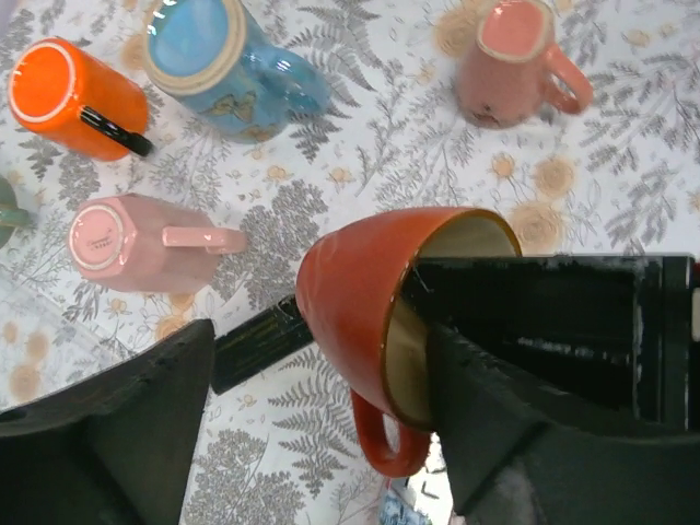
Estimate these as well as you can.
**The spot at (81, 41) or the spot at (532, 281), which one's closer?**
the spot at (532, 281)

**Compute the norm of the vector from the spot at (81, 41) to the spot at (358, 31). Answer in cm. Roughly is fine. Write numbers in words.**
thirty centimetres

**Depth reading at the spot at (572, 471) (cm)? Roughly is fine. Write numbers in words.**
six centimetres

